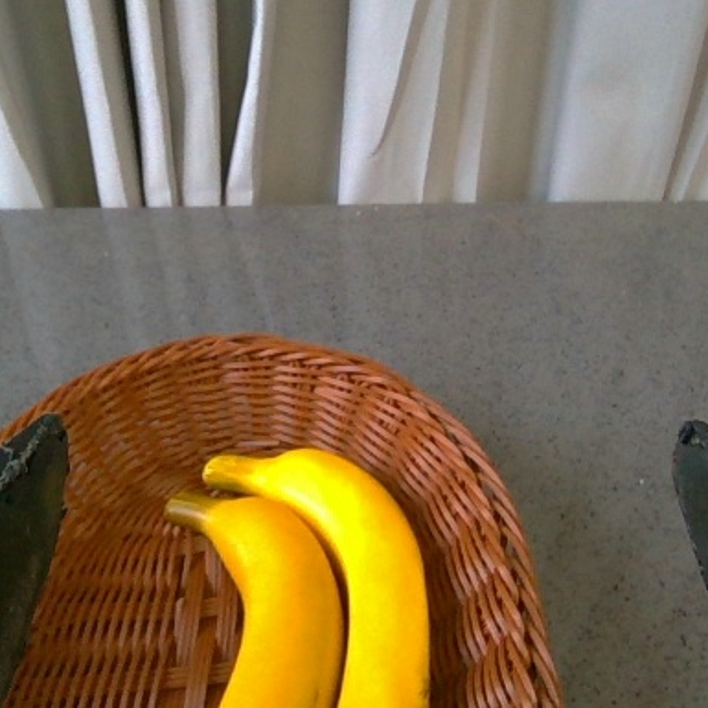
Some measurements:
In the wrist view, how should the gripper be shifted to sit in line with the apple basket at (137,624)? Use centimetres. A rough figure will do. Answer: 8 to the left / 21 down
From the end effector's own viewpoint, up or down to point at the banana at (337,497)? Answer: down
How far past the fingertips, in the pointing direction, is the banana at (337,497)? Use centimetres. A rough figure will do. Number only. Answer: 15
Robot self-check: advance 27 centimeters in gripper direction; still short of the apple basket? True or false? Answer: false
